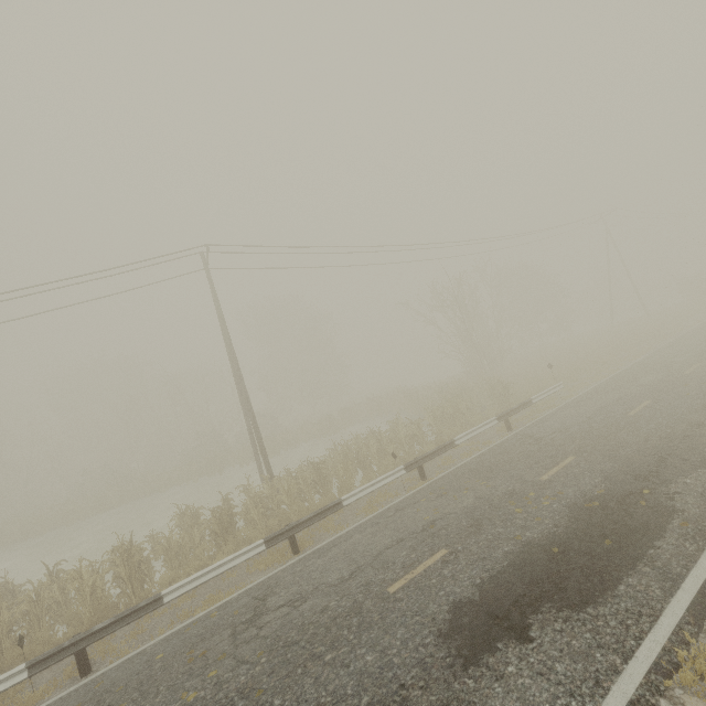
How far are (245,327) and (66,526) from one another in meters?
29.4

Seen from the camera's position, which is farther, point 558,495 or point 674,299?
point 674,299

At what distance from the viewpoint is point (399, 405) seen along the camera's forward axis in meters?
31.4

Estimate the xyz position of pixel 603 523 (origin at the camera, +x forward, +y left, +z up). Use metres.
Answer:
(6.78, -4.82, -3.27)

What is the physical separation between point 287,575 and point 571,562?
6.33 m

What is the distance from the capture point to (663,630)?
4.48m

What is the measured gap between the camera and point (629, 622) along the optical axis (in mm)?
4707

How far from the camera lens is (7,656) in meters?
8.37

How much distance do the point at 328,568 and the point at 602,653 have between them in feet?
18.3

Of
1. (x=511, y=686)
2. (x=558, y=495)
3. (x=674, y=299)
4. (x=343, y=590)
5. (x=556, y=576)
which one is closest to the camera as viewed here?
(x=511, y=686)

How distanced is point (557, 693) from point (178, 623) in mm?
8327

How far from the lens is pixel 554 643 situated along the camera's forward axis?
472 centimetres

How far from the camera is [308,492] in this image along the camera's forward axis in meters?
14.2

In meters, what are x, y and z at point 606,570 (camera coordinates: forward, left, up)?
(5.65, -4.05, -3.49)

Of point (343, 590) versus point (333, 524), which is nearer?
point (343, 590)

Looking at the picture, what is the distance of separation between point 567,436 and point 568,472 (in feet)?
9.74

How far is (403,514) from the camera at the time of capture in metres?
9.97

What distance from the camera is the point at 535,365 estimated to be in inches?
1187

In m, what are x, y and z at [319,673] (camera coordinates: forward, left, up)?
(5.38, 0.51, -4.89)

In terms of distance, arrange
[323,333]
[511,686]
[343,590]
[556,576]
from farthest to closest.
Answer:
[323,333], [343,590], [556,576], [511,686]

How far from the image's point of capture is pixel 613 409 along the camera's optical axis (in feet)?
41.9

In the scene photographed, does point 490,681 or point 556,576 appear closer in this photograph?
point 490,681
